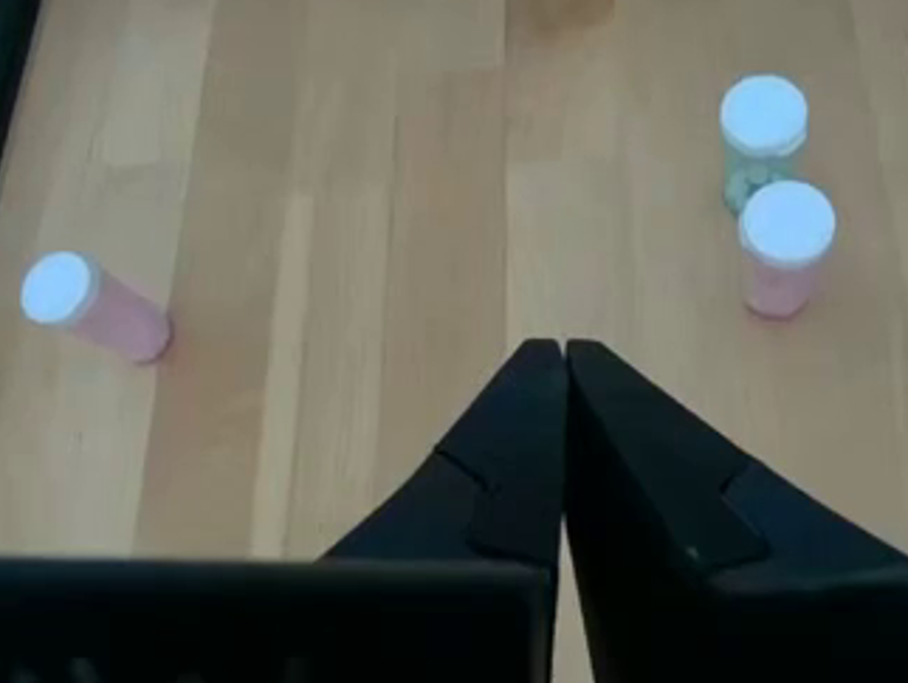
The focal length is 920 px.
Q: Can you estimate how wide the white cap near [788, 218] actually is?
A: Just about 0.026 m.
Q: Estimate how far the white cap near [788, 218] lies from the pink bottle near [71, 297] in the physical scene.
A: Best guess: 0.237 m.
Q: Can you tell how far the pink bottle near [71, 297] is from the camera?
A: Estimated at 0.313 m.
